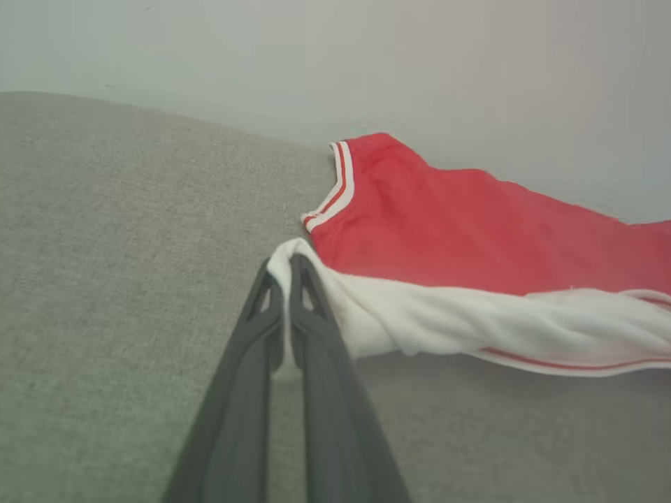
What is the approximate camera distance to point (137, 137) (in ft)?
0.846

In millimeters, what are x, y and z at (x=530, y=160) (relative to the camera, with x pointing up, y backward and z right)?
(134, -521, 285)

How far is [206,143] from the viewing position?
28.1 centimetres

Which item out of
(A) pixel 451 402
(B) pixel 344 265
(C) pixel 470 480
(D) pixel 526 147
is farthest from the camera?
(D) pixel 526 147

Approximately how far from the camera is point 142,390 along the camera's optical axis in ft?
0.428

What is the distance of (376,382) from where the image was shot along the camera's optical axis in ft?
0.537

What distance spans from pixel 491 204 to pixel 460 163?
0.729 feet

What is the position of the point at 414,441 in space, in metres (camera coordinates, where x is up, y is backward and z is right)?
(-0.080, -0.151, 0.033)

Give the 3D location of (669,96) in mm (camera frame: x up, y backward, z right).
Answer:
(201, -454, 432)

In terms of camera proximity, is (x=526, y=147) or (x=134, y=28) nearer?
(x=134, y=28)

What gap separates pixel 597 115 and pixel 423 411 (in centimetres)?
50.7

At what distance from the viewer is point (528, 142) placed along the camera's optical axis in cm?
50.0

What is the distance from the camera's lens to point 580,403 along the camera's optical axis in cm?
19.1

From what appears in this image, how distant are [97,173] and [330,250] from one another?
162mm

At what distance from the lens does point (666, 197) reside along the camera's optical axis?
1.847 feet

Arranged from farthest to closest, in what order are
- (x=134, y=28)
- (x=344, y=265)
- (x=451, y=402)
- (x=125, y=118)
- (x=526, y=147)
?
1. (x=526, y=147)
2. (x=134, y=28)
3. (x=125, y=118)
4. (x=344, y=265)
5. (x=451, y=402)

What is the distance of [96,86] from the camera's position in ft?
1.456

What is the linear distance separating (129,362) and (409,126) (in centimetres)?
45.3

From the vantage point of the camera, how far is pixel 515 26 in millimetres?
400

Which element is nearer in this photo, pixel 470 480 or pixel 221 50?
pixel 470 480

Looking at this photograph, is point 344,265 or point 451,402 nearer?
point 451,402

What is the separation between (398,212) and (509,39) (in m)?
0.301

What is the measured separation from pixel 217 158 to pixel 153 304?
0.149 m
